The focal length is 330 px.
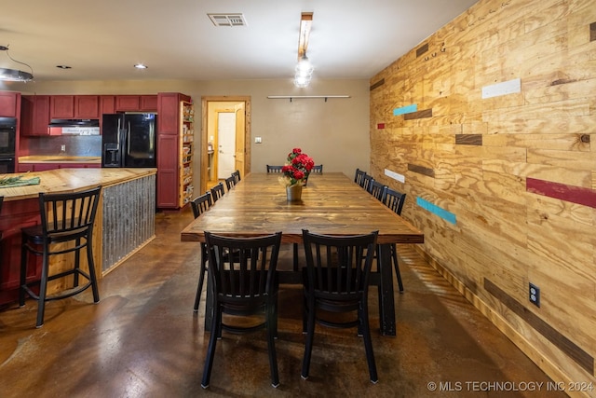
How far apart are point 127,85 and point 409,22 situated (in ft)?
17.2

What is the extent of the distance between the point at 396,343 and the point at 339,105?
4.88 meters

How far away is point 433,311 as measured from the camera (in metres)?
2.53

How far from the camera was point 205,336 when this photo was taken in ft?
7.14

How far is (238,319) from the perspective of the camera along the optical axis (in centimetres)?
241

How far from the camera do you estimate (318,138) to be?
20.5 feet

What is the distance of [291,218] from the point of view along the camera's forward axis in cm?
217

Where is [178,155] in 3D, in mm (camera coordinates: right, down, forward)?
(-2129, -779, 5785)

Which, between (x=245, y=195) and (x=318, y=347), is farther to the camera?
(x=245, y=195)

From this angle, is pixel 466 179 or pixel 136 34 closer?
pixel 466 179

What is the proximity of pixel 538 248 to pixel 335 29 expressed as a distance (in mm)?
2718

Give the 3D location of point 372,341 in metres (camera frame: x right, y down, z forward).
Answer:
(0.49, 0.93, 2.13)

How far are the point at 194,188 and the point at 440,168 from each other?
4704 millimetres

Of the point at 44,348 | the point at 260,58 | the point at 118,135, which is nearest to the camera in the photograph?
the point at 44,348

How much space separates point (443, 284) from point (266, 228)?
6.61 ft

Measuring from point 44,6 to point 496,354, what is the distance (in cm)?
446

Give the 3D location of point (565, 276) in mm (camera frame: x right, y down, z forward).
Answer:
(1422, 411, 1728)

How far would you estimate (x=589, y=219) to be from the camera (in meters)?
1.59

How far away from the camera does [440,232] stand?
129 inches

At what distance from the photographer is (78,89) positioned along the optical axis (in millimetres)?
6199

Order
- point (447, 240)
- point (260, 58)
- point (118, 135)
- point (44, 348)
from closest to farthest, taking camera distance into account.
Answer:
point (44, 348) < point (447, 240) < point (260, 58) < point (118, 135)

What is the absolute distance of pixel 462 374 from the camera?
182cm

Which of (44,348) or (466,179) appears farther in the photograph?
(466,179)
